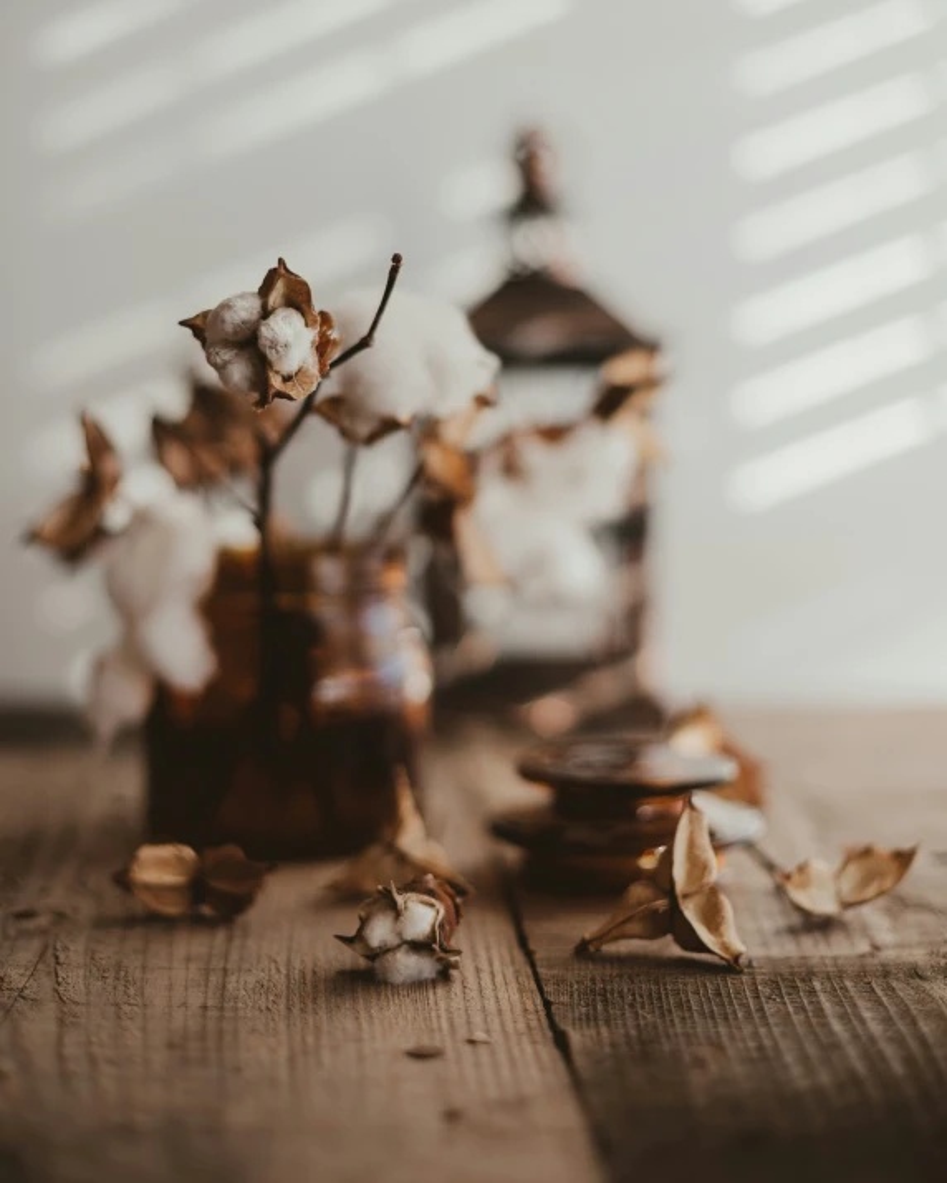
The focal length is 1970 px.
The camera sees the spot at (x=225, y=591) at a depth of 63.4 centimetres.
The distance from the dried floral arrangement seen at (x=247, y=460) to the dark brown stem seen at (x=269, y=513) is 4.0 centimetres.
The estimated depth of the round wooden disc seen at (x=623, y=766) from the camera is 61.3 centimetres.
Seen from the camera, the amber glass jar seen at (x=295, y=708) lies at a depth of 62.5 centimetres.
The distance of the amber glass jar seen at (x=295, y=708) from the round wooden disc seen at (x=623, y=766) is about 10.5 centimetres.
